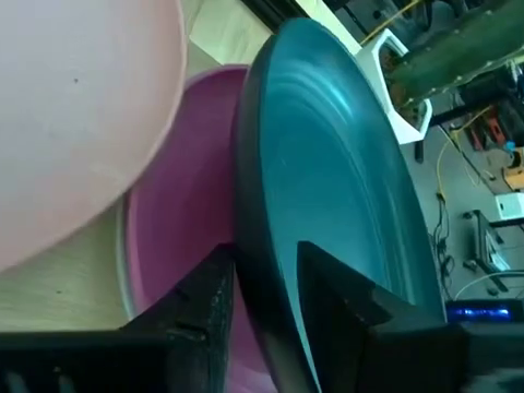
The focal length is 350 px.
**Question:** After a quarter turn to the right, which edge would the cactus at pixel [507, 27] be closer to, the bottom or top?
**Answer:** bottom

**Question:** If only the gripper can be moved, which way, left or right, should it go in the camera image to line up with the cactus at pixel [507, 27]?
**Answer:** right

